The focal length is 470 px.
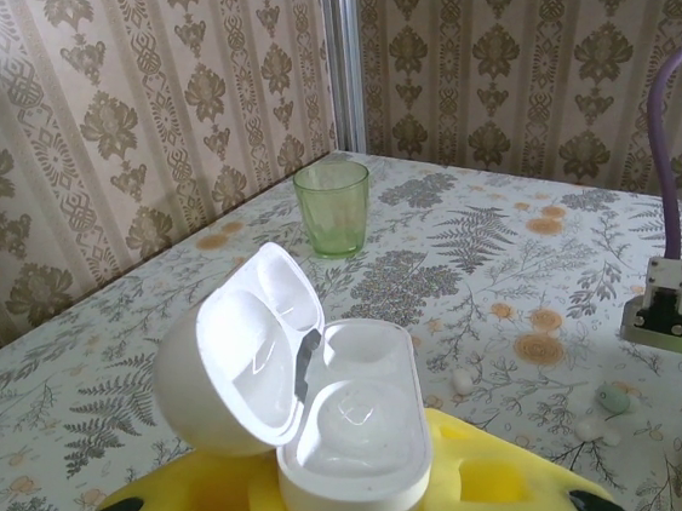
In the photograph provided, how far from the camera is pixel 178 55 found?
1.895 feet

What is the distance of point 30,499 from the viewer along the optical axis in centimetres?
31.8

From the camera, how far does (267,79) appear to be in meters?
0.707

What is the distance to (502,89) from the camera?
2.298 ft

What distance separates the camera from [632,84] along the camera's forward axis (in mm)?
603

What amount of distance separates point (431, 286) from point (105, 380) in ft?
1.041

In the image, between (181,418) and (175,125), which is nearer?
(181,418)

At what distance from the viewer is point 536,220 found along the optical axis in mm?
573

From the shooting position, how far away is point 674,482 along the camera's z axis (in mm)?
284

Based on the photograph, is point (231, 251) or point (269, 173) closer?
point (231, 251)

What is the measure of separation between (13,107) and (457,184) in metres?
0.535

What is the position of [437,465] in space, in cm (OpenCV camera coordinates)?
(1.4, 3.1, 6.7)

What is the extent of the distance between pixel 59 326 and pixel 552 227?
1.831 feet

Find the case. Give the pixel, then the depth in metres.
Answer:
[354,455], 0.066 metres

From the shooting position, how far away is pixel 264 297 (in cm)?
8.4

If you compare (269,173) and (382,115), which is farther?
(382,115)

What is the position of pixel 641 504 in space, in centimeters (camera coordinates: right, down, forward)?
(18.1, 15.0, 27.5)

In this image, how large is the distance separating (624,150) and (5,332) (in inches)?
30.86
